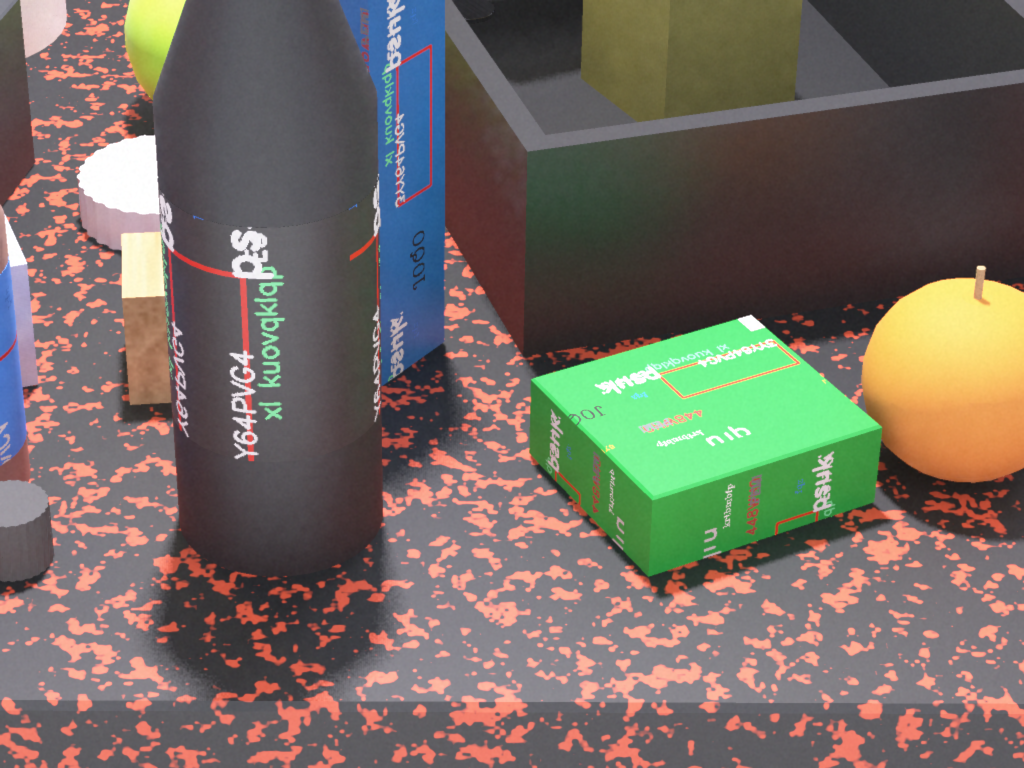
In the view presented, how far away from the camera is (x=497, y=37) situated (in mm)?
1066

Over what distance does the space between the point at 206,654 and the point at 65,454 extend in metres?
0.109

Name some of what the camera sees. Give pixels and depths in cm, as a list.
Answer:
- box (702, 443): 78.7 cm

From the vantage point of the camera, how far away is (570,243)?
0.859 m

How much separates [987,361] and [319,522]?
0.198 m

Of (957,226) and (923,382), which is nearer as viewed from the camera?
(923,382)

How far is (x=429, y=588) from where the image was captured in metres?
0.774

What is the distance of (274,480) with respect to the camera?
0.759 m

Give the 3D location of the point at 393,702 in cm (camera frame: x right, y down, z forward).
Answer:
(-3.2, 8.6, 73.2)

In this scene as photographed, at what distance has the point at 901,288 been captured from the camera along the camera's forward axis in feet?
2.988

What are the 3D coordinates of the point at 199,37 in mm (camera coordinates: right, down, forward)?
(-81, -89, 701)

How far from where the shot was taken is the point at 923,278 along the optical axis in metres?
0.911

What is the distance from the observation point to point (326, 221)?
72.0 cm

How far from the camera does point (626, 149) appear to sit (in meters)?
0.847

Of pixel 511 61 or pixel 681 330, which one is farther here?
pixel 511 61

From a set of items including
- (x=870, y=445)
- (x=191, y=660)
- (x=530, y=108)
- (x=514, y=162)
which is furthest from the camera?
(x=530, y=108)

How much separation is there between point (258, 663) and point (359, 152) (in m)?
0.143

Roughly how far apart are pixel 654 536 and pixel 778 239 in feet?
0.496
